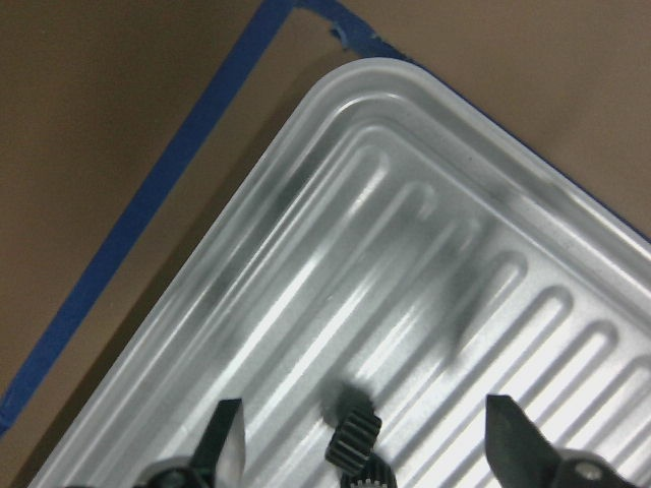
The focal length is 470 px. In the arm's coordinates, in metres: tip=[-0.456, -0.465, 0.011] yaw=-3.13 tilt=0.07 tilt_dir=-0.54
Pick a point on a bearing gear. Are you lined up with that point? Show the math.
Bearing gear: pixel (353, 439)
Spot straight below the gripper: (362, 403)
Gap right in the picture ≈ -0.003 m
Gap up in the picture ≈ -0.010 m
Picture right, in the arm's axes = (cos(yaw), sin(yaw)) = (cos(-3.13), sin(-3.13)) = (-1.000, -0.012)
Picture up, in the arm's axes = (-sin(yaw), cos(yaw)) = (0.012, -1.000)
Move = gap right × picture right + gap up × picture up = -0.003 × (-1.000, -0.012) + (-0.010) × (0.012, -1.000) = (0.003, 0.010) m
Goal = tip + move = (-0.456, -0.465) + (0.003, 0.010) = (-0.453, -0.455) m
Distance to move = √(0.003² + 0.010²) = 0.010 m
Lined up (within 0.02 m)? 0.010 < 0.02, so yes
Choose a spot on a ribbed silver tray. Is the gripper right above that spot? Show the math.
Ribbed silver tray: pixel (388, 202)
Spot straight below the gripper: (362, 403)
Gap right in the picture ≈ 0.010 m
Gap up in the picture ≈ 0.071 m
Picture right, in the arm's axes = (cos(yaw), sin(yaw)) = (cos(-3.13), sin(-3.13)) = (-1.000, -0.012)
Picture up, in the arm's axes = (-sin(yaw), cos(yaw)) = (0.012, -1.000)
Move = gap right × picture right + gap up × picture up = 0.010 × (-1.000, -0.012) + 0.071 × (0.012, -1.000) = (-0.009, -0.071) m
Goal = tip + move = (-0.456, -0.465) + (-0.009, -0.071) = (-0.465, -0.536) m
Distance to move = √((-0.009)² + (-0.071)²) = 0.072 m
Lined up (within 0.02 m)? 0.072 ≥ 0.02, so no
